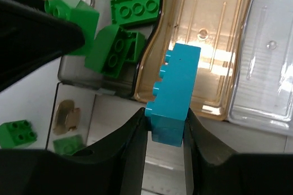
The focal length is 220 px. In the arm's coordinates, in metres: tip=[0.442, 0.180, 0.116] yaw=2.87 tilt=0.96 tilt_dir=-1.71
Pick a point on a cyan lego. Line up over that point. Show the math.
Cyan lego: at (172, 91)
Going straight down, the gripper lands at: (166, 112)
Error right in the image ~ 0.009 m
Error up in the image ~ 0.013 m
Image right, in the arm's axes = (cos(yaw), sin(yaw)) = (cos(2.87), sin(2.87)) = (-0.963, 0.268)
Image up, in the arm's axes = (-sin(yaw), cos(yaw)) = (-0.268, -0.963)
Move = error right * image right + error up * image up = 0.009 * (-0.963, 0.268) + 0.013 * (-0.268, -0.963) = (-0.012, -0.010) m
Goal = tip + move = (0.442, 0.180) + (-0.012, -0.010) = (0.430, 0.170) m
Distance to move = sqrt((-0.012)**2 + (-0.010)**2) = 0.016 m
Lined up already (within 0.02 m)? 0.016 < 0.02, so yes
